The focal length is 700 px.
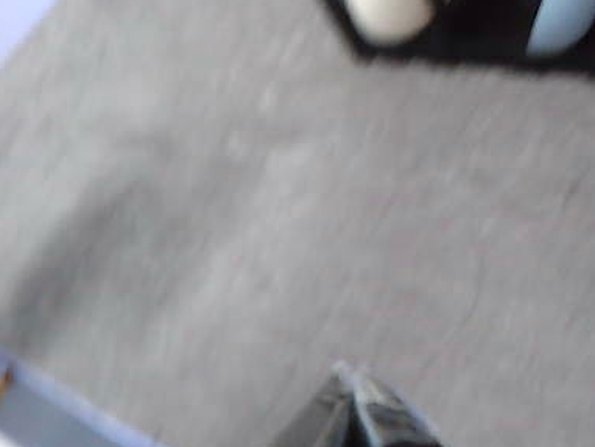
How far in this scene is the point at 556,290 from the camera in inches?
15.45

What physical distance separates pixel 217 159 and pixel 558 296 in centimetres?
32.1

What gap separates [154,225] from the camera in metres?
0.600

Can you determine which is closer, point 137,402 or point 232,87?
point 137,402

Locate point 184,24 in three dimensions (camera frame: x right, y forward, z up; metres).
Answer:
(-0.116, 0.753, 0.207)

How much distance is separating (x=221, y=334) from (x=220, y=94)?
0.252 metres

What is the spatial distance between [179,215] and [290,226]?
0.114 metres

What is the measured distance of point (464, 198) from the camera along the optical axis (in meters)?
0.458

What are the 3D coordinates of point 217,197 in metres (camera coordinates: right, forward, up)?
(-0.065, 0.580, 0.021)

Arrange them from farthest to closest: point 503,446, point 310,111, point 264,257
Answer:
point 310,111 > point 264,257 > point 503,446

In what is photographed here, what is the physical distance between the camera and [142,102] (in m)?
0.711

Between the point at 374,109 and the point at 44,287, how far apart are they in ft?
1.057

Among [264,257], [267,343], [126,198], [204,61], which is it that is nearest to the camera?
[267,343]

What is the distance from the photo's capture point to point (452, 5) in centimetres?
52.0

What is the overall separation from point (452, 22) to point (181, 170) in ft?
0.850

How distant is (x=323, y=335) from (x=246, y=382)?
2.39 inches

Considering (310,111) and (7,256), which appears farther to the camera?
(7,256)

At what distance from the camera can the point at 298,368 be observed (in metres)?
0.451

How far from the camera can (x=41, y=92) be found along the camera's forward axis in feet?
2.704

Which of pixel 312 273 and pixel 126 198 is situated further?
pixel 126 198

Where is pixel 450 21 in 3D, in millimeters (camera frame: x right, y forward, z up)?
(113, 517, 149)

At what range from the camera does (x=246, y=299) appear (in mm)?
505

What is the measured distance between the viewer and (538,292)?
15.64 inches
